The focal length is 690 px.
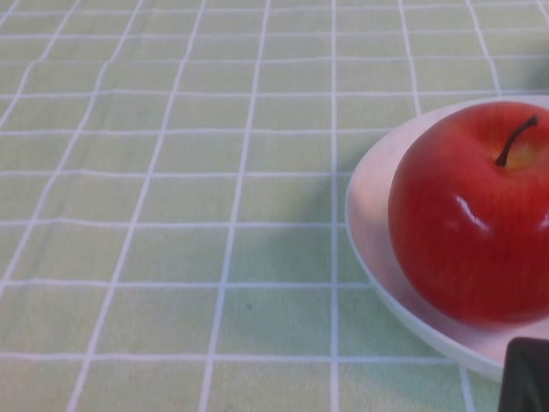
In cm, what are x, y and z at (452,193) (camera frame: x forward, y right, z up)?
(23.2, 5.9, 0.4)

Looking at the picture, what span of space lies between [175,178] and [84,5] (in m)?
0.244

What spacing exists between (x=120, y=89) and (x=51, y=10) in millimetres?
143

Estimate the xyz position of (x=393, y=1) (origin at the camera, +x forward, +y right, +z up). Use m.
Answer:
(0.520, 0.088, 0.150)

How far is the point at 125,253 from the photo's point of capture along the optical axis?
1.048ft

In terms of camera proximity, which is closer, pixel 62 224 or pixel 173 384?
pixel 173 384

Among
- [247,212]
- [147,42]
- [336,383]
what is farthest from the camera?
[147,42]

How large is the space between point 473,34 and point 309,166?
18.5 centimetres

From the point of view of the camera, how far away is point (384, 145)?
341mm

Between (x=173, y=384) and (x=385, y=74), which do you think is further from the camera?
(x=385, y=74)

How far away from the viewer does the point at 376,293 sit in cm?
29.1

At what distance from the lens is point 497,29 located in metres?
0.476

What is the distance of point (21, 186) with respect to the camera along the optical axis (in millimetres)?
365

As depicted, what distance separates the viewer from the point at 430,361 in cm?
26.1

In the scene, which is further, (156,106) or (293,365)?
(156,106)

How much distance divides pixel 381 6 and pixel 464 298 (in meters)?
0.330

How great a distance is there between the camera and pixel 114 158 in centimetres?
38.0

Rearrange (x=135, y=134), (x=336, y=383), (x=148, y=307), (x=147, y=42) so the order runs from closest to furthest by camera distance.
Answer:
(x=336, y=383) < (x=148, y=307) < (x=135, y=134) < (x=147, y=42)

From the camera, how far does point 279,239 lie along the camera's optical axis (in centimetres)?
32.1

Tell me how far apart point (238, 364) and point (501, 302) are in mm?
100

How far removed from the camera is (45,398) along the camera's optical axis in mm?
259

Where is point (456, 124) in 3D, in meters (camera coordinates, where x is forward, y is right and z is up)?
(0.249, 0.065, 0.029)

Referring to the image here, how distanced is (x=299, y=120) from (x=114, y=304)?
160 millimetres
